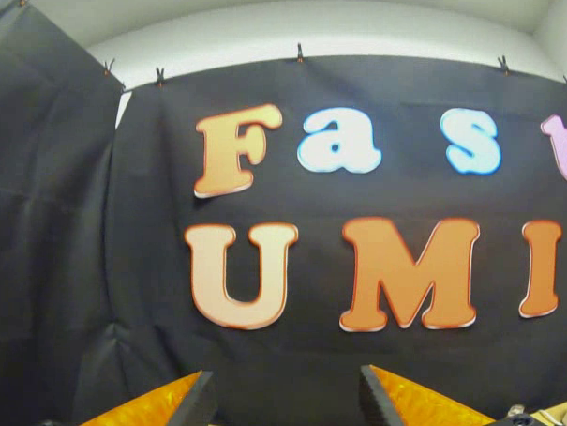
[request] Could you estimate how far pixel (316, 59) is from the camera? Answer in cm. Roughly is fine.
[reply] Approximately 84cm.
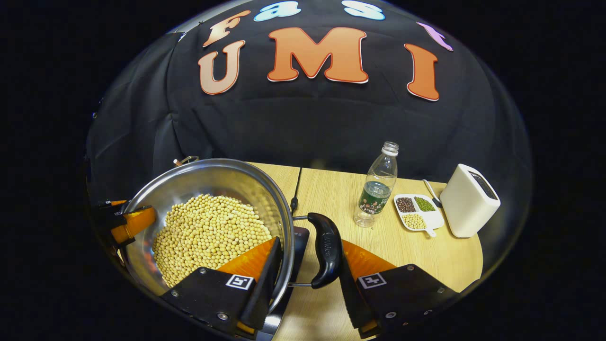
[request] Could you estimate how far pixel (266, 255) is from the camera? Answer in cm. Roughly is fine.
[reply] Approximately 10cm.
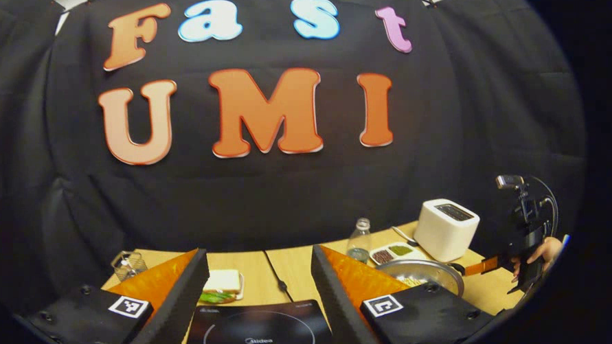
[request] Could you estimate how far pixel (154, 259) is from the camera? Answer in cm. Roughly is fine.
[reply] Approximately 57cm.
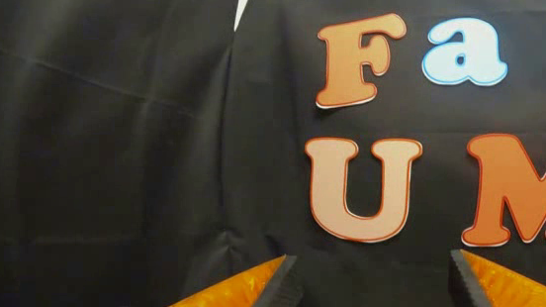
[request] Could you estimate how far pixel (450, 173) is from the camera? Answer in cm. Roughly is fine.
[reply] Approximately 66cm.
